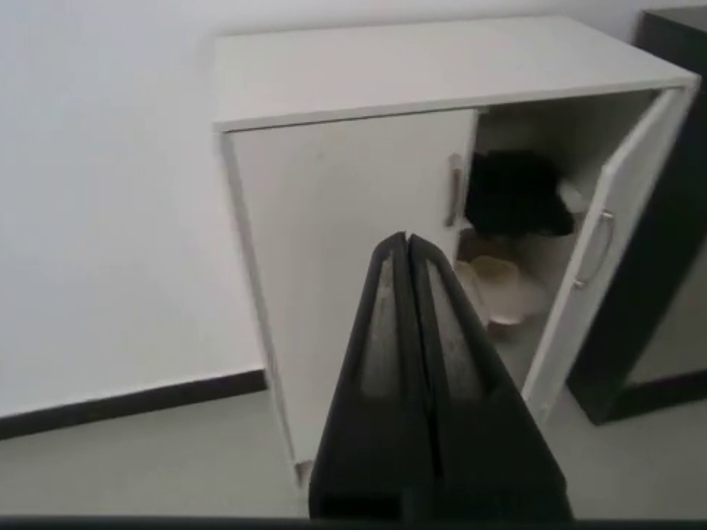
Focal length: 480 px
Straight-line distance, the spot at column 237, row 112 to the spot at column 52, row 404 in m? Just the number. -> 0.972
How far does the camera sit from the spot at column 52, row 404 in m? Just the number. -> 1.116
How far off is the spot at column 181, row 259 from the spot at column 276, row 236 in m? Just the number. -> 0.451
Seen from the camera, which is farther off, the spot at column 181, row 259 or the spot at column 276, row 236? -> spot at column 181, row 259
